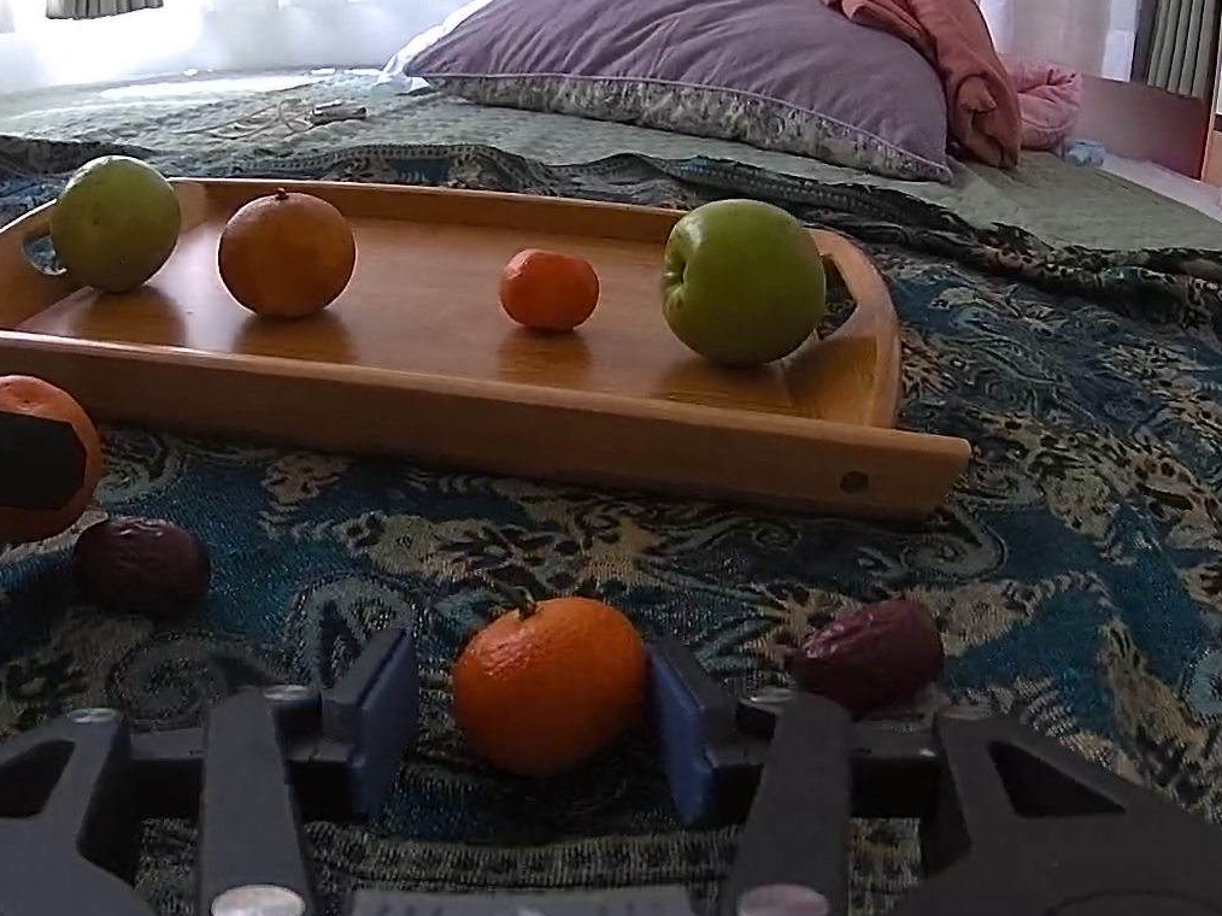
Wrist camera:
Between the green apple @ (746, 294) and the orange @ (545, 680), the lens is nearest to the orange.
The width across the orange @ (545, 680) works out to 0.029 m.
The camera sees the wooden tray at a depth of 0.347 m.
The estimated width of the green apple @ (746, 294) is 0.056 m.
The Euclidean distance from the orange @ (545, 680) to the green apple @ (746, 294) measures 0.192 m.
